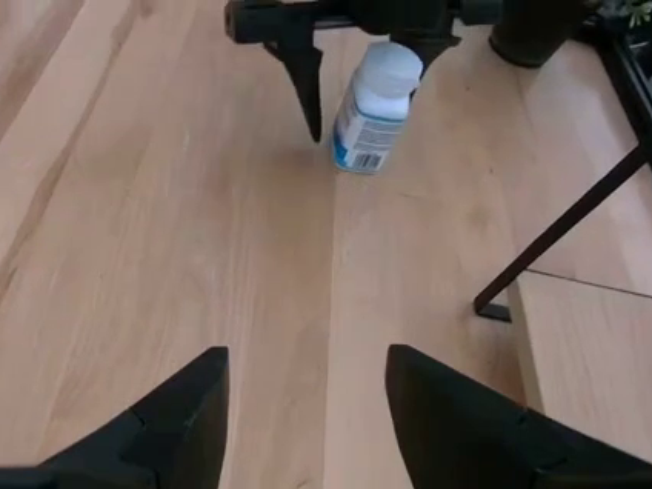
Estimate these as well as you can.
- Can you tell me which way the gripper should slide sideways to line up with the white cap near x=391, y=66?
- right
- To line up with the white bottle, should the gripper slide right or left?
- right
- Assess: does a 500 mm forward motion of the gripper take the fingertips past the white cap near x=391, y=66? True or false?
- true
